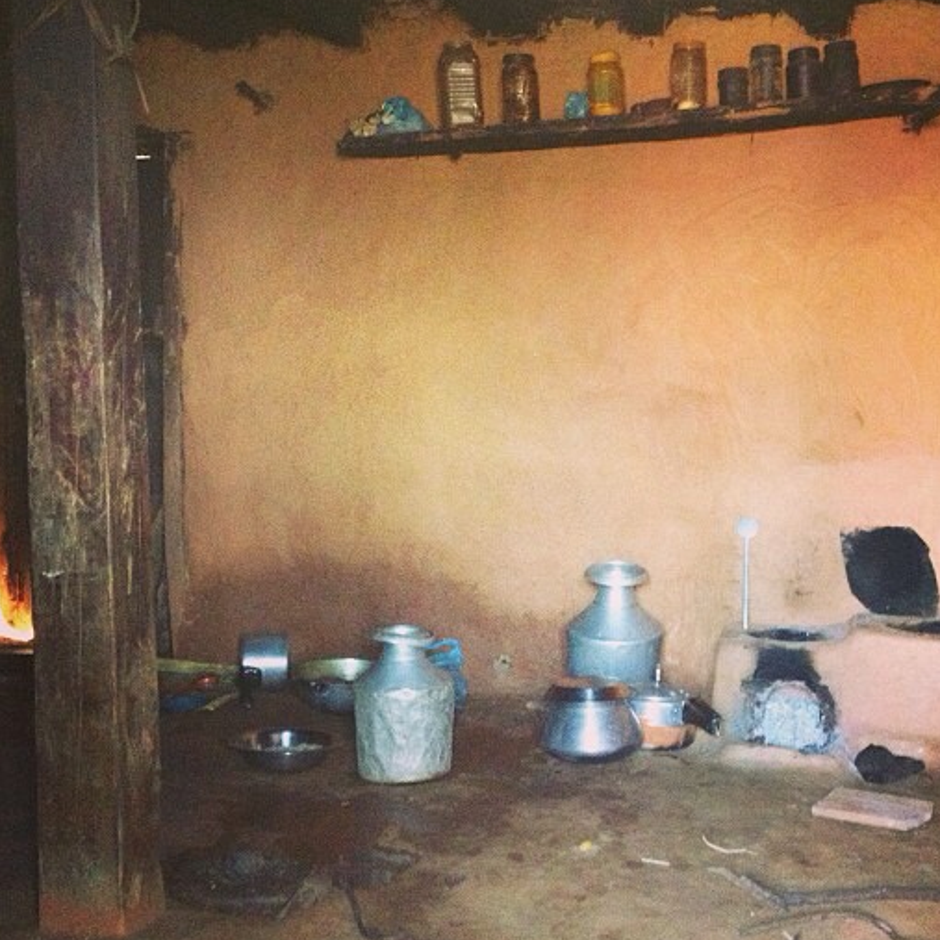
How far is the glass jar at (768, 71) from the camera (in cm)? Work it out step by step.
Opposite edges: (765, 43), (767, 106)
Physical size ≈ 30.2 cm
Apparent size = √((767 - 765)² + (106 - 43)²) = 63 px
Focal length ≈ 1130 px
Depth = focal length × physical size / apparent size = 1130 × 30.2 / 63 = 541.7 cm
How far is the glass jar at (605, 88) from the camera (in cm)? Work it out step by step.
Opposite edges: (603, 52), (607, 117)
Physical size ≈ 32.5 cm
Apparent size = √((607 - 603)² + (117 - 52)²) = 65 px
Depth = focal length × physical size / apparent size = 1130 × 32.5 / 65 = 565.0 cm
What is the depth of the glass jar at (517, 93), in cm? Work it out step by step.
Opposite edges: (520, 52), (520, 124)
Physical size ≈ 36.8 cm
Apparent size = 124 - 52 = 72 px
Depth = focal length × physical size / apparent size = 1130 × 36.8 / 72 = 577.6 cm
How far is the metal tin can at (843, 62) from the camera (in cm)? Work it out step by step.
Opposite edges: (839, 38), (841, 93)
Physical size ≈ 25.9 cm
Apparent size = √((841 - 839)² + (93 - 38)²) = 55 px
Depth = focal length × physical size / apparent size = 1130 × 25.9 / 55 = 532.1 cm
